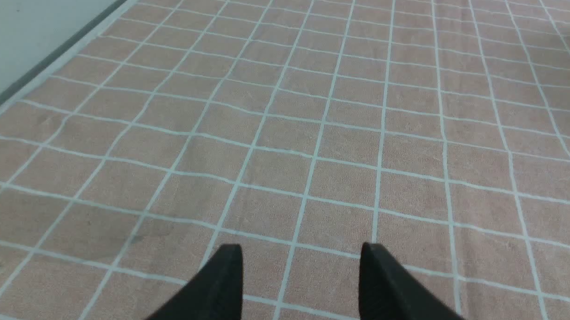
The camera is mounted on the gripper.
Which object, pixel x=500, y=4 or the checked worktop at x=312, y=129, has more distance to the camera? Pixel x=500, y=4 is more distant.
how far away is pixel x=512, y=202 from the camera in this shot Around 29.6 cm.
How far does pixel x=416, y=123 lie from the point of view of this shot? 35.6 cm or so.
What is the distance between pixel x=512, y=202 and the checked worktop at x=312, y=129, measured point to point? The distance is about 15.4 cm.
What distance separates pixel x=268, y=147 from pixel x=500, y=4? Straight line: 43.0 cm.
